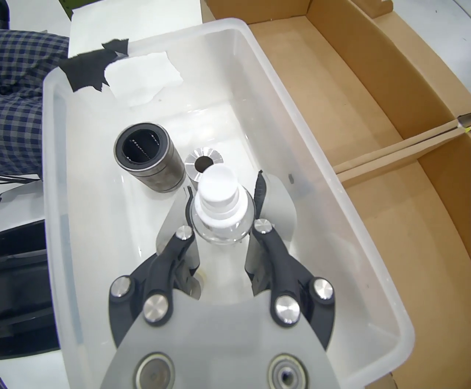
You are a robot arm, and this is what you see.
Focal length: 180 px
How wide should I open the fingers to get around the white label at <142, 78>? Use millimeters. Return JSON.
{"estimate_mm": 45}
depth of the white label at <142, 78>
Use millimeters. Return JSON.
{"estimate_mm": 183}
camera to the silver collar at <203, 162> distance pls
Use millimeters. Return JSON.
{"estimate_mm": 176}
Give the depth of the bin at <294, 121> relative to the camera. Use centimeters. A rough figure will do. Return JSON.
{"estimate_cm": 13}
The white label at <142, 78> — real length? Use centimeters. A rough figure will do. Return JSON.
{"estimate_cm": 7}
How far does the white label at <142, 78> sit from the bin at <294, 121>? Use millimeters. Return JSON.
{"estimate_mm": 164}
